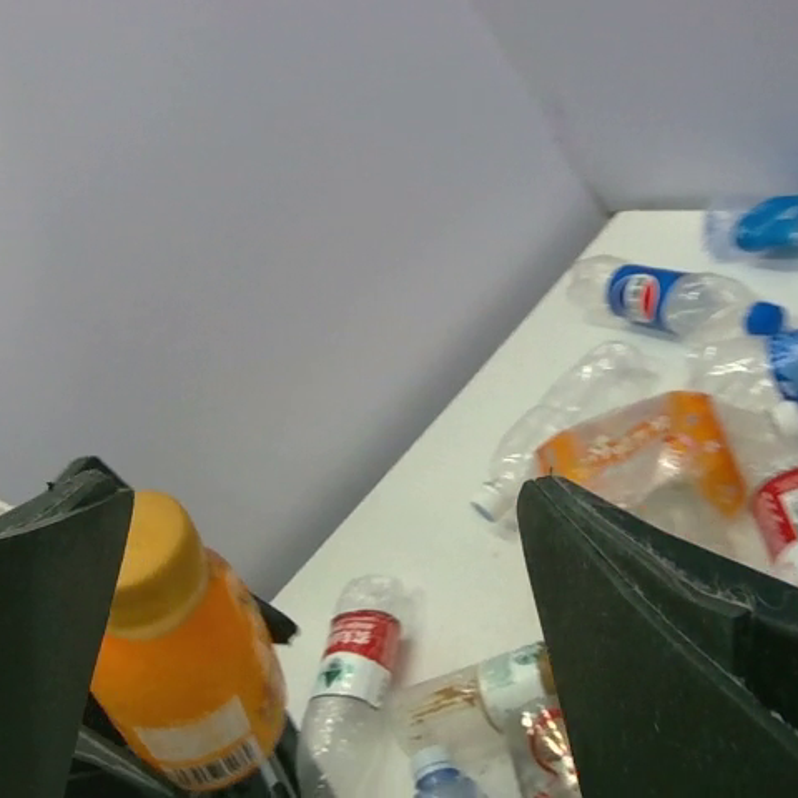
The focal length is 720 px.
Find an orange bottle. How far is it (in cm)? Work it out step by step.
Position in the image: (187, 680)
Edge pixels: (98, 702), (249, 595)
Size in pixels = sqrt((249 - 98)^2 + (702 - 595)^2) = 185 px
Actual size: about 5.6 cm
Depth = focal length * actual size / size in pixels = 720 * 5.6 / 185 = 21.8 cm
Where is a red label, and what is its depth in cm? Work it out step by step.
Position in the image: (363, 627)
Edge pixels: (331, 628), (398, 643)
Size in pixels = sqrt((398 - 331)^2 + (643 - 628)^2) = 69 px
Actual size: about 6.0 cm
Depth = focal length * actual size / size in pixels = 720 * 6.0 / 69 = 62.6 cm
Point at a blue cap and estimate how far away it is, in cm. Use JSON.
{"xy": [763, 308], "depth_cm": 60.1}
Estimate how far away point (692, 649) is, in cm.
7.9
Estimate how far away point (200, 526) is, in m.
0.829
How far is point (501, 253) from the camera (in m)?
0.908
